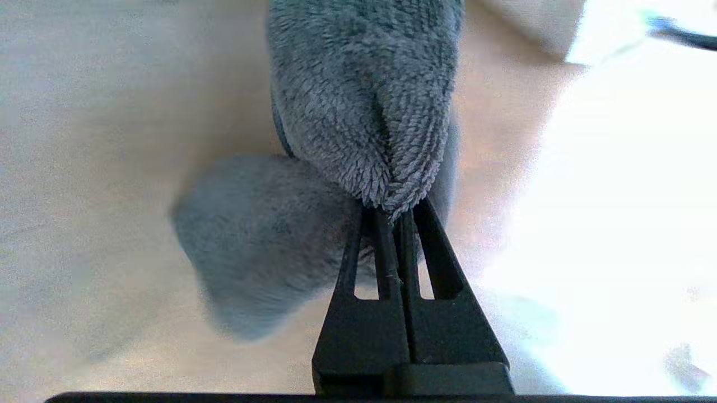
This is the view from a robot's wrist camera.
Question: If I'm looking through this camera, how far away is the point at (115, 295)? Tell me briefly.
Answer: The camera is 22.8 centimetres from the point at (115, 295).

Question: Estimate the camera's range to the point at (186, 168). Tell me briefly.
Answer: That's 22.9 centimetres.

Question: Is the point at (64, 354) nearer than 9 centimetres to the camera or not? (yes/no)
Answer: no

